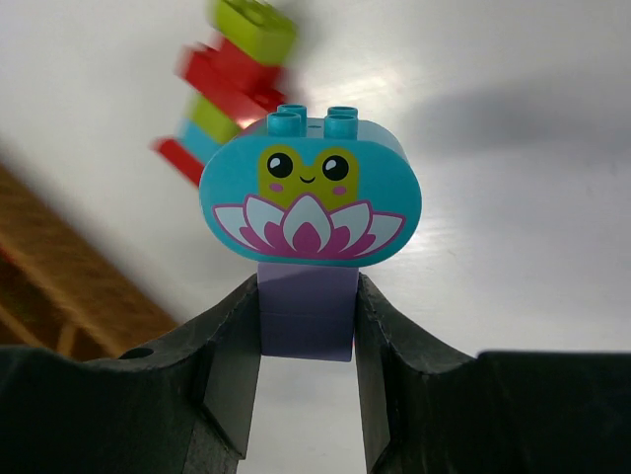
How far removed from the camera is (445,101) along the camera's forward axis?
21.1 cm

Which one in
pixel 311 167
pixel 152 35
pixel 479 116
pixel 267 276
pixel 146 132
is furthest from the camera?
pixel 146 132

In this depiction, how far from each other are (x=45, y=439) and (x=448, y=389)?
41mm

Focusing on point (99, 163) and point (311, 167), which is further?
point (99, 163)

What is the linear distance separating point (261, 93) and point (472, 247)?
0.156 meters

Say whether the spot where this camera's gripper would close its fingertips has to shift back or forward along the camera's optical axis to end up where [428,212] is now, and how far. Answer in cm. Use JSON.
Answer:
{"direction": "forward", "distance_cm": 8.7}

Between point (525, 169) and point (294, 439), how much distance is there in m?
0.309

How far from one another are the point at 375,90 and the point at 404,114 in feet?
0.073

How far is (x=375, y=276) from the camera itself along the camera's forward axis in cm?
26.7

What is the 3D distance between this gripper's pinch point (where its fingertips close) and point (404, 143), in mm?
119

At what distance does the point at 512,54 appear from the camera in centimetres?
19.1

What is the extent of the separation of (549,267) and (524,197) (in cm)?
4.3

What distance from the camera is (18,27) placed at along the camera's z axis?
328 mm

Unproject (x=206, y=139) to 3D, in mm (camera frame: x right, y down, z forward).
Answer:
(-75, -61, 248)

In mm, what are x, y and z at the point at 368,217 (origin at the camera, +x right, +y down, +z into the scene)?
(12, -5, 105)

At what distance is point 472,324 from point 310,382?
0.493 ft

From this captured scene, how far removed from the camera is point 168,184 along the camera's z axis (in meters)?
0.319

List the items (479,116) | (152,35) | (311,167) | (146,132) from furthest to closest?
(146,132) → (152,35) → (479,116) → (311,167)

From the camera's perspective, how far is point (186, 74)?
0.773 feet

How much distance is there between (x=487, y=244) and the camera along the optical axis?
22.8 cm

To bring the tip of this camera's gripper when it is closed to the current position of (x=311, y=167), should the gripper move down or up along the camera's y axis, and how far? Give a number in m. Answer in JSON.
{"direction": "up", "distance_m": 0.036}

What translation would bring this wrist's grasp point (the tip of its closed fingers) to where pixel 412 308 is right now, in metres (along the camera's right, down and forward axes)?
(0.066, 0.032, 0.114)

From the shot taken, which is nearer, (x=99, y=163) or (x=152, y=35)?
(x=152, y=35)

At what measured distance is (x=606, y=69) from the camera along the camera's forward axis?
178mm

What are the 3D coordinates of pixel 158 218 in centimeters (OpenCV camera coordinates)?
(-14.4, -1.4, 33.8)

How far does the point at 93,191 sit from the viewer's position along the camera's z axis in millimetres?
362
